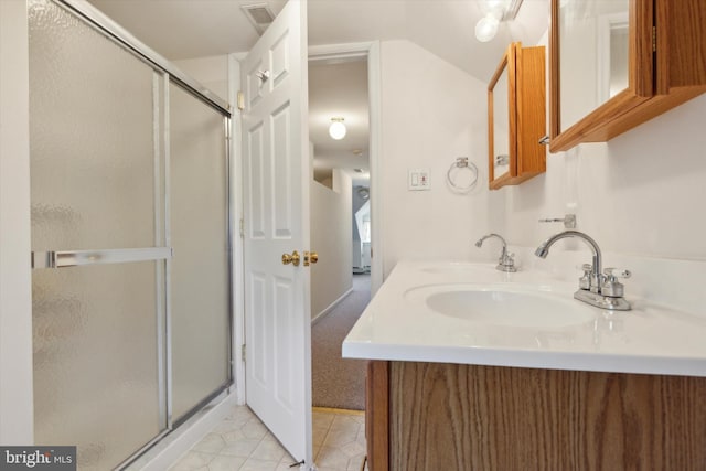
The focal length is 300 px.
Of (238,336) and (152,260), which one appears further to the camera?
(238,336)

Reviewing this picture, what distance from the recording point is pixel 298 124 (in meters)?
1.19

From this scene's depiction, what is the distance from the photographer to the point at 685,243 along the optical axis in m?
0.60

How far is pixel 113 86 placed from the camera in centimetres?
117

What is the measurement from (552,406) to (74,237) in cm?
140

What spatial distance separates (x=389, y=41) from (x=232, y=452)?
2220 millimetres

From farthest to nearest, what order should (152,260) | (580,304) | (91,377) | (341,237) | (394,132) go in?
1. (341,237)
2. (394,132)
3. (152,260)
4. (91,377)
5. (580,304)

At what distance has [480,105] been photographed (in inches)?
64.2

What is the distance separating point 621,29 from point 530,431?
0.80m

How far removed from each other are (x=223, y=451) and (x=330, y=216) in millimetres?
3160

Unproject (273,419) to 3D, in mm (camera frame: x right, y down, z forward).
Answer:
(-384, 885, 1436)

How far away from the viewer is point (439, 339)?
17.7 inches

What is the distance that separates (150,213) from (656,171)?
1.70 meters

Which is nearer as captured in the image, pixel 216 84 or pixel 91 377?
pixel 91 377

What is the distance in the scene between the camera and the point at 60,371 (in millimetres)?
983

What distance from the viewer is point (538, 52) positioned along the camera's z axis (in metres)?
1.12

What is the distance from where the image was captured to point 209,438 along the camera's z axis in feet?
4.70

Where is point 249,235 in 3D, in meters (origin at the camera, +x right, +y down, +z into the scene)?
(-0.58, 0.00, 1.67)

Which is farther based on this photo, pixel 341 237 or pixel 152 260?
pixel 341 237

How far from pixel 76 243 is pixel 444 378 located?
4.12 feet

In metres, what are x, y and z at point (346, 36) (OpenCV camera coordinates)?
(-0.03, -1.09, 1.64)

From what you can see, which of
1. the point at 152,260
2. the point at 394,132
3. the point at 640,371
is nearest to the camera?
the point at 640,371

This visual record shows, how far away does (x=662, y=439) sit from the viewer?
0.40 meters
